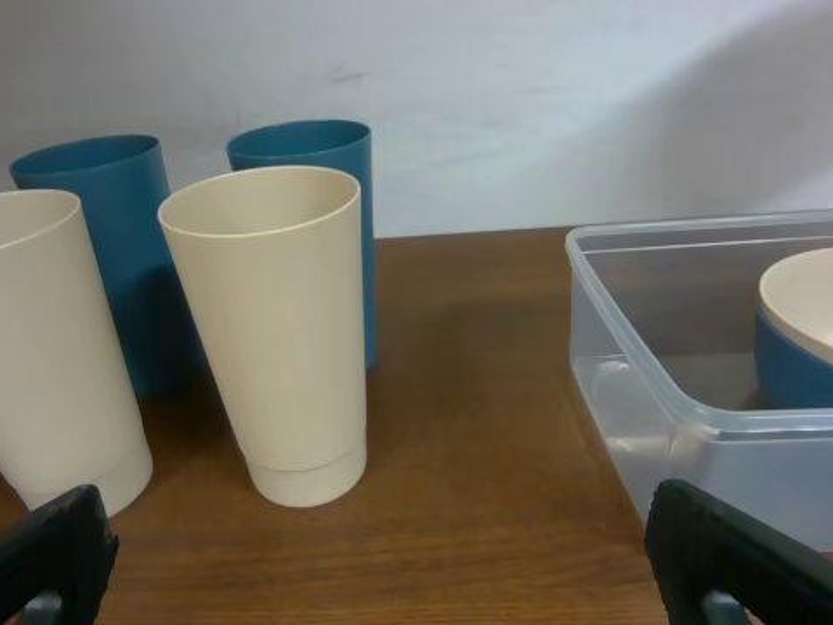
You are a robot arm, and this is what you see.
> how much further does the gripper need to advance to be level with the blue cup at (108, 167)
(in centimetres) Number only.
25.7
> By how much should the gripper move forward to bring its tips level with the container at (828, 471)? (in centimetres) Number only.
10.4
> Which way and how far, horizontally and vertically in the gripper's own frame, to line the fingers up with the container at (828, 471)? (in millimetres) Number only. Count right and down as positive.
179, 84
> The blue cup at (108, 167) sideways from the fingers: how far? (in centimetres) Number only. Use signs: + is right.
-16.0
